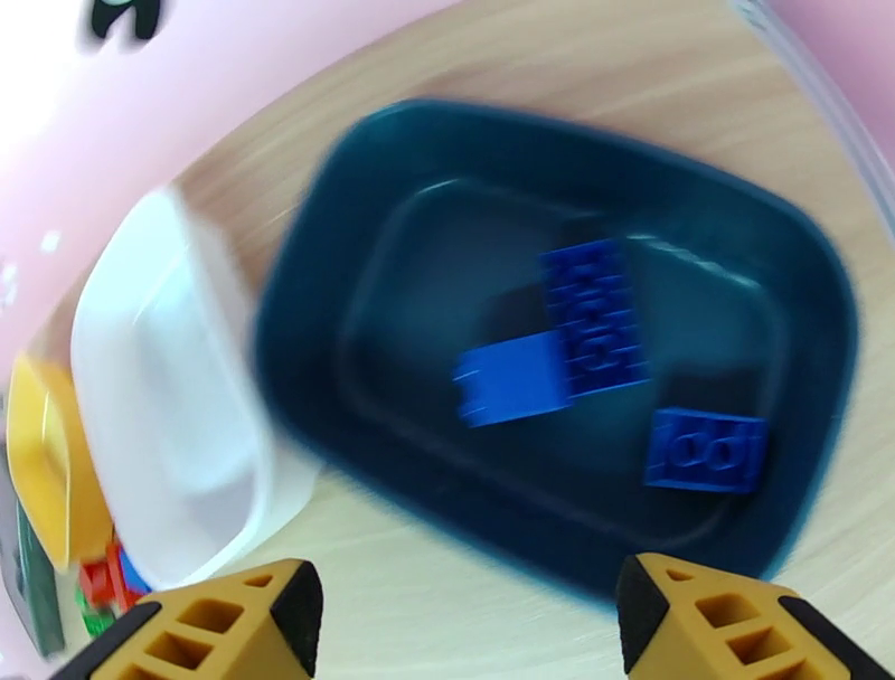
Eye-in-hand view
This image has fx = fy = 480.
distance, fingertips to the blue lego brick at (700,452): 12.8 cm
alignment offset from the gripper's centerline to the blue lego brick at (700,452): right: 9.7 cm, down: 3.2 cm
